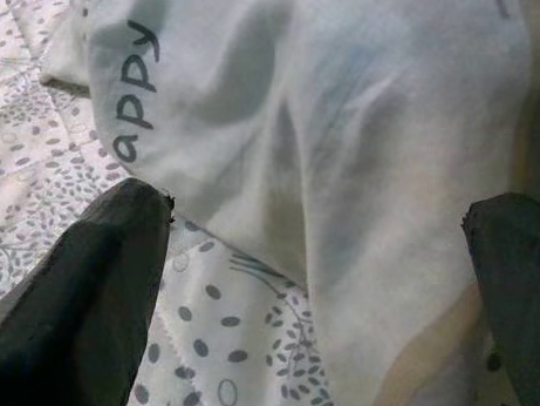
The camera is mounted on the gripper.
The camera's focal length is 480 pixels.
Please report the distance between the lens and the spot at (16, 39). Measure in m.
0.381 metres.
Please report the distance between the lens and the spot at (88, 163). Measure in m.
0.291 metres.
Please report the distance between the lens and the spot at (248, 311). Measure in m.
0.230 metres.
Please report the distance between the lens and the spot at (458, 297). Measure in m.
0.109 metres.
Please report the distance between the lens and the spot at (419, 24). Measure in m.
0.113 metres.
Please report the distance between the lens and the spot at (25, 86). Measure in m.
0.343 metres.
